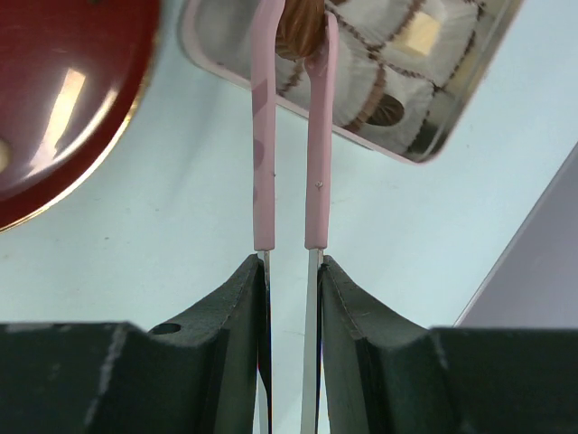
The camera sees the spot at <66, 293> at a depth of 24.4 cm.
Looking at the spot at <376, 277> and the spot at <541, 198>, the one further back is the spot at <541, 198>.
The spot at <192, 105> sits 22.7 cm from the camera.
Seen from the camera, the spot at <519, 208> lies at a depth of 39.8 cm.
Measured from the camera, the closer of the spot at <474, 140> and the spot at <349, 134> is the spot at <349, 134>.
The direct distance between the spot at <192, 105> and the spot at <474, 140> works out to 25.8 cm.
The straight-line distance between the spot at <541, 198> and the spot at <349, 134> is 32.0 cm.
